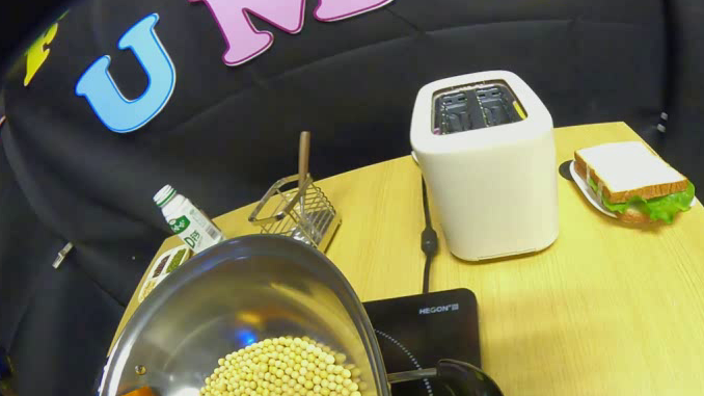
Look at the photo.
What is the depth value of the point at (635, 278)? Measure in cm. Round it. Approximately 22 cm.
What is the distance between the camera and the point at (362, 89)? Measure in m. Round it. 0.65 m.
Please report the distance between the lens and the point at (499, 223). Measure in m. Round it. Roughly 0.29 m from the viewpoint.
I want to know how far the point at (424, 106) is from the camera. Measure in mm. I'd estimate 347 mm.
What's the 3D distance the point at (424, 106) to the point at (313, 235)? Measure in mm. Around 245 mm, point to point.
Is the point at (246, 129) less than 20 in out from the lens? No.
